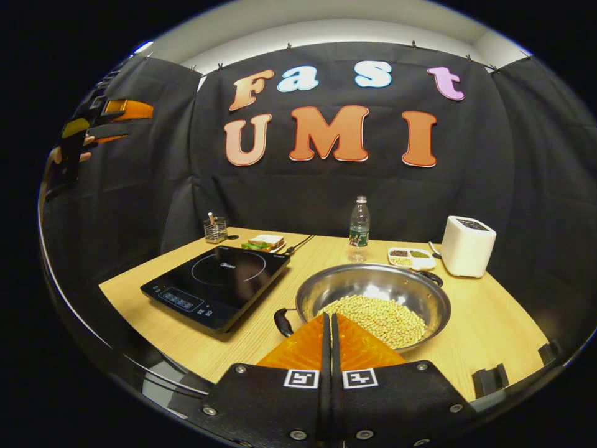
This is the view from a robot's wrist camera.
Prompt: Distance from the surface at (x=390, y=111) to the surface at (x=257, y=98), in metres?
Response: 0.677 metres.

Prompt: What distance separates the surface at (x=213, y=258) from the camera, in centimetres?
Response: 51.3 centimetres.

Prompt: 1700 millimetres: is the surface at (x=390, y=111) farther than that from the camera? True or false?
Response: False.

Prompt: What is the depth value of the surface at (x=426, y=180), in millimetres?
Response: 721 millimetres.

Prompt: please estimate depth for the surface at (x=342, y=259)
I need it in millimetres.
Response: 628 millimetres.

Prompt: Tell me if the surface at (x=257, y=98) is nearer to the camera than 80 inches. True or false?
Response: True.

